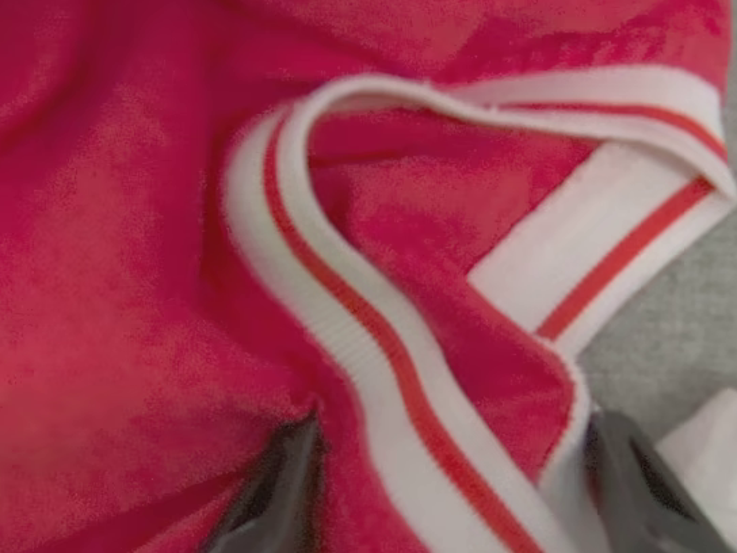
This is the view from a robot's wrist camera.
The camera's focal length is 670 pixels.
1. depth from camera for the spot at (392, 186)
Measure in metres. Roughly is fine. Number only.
0.12
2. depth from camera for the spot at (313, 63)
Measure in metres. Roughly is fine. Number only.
0.13
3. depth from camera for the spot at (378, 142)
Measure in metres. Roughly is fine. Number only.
0.13
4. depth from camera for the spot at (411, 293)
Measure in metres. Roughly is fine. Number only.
0.11
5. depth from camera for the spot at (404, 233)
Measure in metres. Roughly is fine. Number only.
0.12
